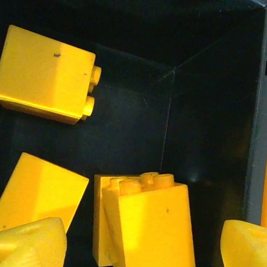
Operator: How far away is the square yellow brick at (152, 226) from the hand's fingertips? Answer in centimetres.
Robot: 1.1 centimetres
